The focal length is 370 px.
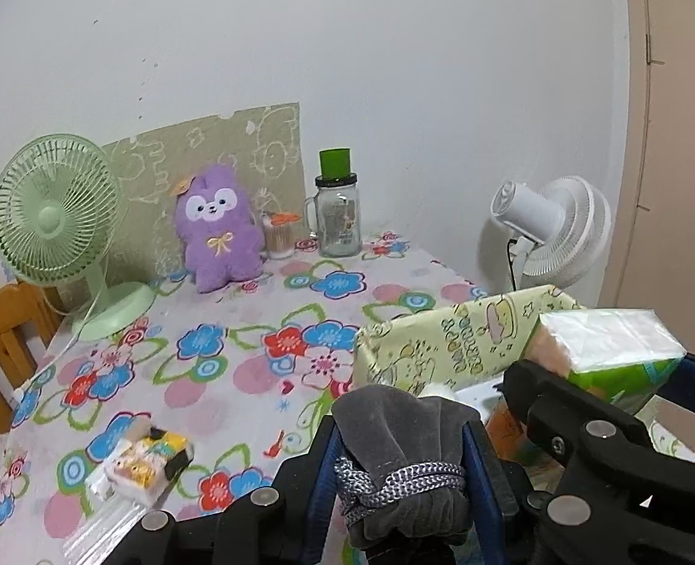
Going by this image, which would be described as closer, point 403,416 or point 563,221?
point 403,416

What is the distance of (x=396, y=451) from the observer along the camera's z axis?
9.8 cm

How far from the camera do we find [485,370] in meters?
0.320

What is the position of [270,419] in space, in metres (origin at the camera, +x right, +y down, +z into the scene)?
(-0.077, 0.128, 0.336)

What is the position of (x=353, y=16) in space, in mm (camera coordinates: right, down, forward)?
(-9, -549, 626)

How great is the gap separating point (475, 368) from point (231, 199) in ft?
1.641

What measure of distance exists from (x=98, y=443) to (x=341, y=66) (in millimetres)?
741

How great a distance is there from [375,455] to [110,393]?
0.431m

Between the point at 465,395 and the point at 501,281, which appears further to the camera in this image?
the point at 501,281

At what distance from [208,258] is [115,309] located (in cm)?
18.9

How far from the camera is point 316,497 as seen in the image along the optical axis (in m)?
0.076

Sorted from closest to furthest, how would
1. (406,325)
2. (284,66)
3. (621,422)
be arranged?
(621,422), (406,325), (284,66)

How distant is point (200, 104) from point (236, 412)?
0.560 metres

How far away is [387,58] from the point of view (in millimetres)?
688

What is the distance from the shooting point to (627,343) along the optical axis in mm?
89

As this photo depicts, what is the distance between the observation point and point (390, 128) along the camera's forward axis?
29.83 inches

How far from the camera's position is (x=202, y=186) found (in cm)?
63.2

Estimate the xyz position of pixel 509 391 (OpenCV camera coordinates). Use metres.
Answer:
(0.049, 0.033, 0.103)

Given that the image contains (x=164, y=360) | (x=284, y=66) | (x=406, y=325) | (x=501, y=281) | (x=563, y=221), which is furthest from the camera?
(x=501, y=281)

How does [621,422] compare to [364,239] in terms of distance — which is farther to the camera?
[364,239]

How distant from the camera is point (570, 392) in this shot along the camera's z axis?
80 millimetres

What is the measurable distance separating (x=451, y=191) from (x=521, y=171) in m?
0.234

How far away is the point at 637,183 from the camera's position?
94.1cm
